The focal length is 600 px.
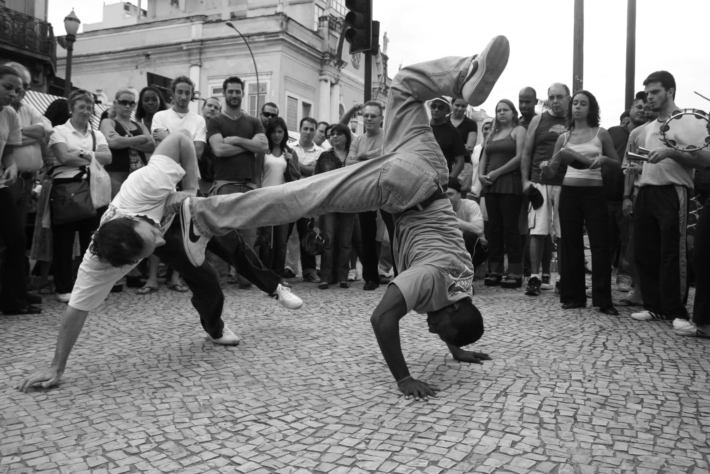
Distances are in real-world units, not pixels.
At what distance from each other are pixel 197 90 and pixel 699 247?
87.1ft

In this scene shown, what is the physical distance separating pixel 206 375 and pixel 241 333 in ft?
3.86

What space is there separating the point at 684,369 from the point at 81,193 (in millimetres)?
5613

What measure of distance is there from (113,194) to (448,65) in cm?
455

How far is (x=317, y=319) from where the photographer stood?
572 centimetres

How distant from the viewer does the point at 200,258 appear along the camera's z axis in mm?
4243

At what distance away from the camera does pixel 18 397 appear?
3528 mm

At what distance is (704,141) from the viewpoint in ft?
17.4

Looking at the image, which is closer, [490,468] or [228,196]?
[490,468]

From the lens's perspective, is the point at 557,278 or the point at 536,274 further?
the point at 557,278

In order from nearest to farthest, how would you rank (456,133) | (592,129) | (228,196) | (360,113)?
(228,196) → (592,129) → (456,133) → (360,113)

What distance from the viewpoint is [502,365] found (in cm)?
425

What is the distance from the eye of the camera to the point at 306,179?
146 inches

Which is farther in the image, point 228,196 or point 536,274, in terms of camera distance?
point 536,274

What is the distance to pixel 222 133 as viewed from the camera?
708 centimetres

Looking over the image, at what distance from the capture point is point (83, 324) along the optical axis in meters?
4.55

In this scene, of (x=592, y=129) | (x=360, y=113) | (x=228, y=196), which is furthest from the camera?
(x=360, y=113)

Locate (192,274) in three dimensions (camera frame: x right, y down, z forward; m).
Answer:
(-1.20, 0.28, 4.40)

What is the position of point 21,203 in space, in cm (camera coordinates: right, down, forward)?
(-337, -33, 600)

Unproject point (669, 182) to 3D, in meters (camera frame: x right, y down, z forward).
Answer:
(2.92, -0.51, 5.55)

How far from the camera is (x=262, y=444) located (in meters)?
2.93

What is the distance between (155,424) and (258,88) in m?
24.7

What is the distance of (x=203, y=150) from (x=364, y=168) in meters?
3.89
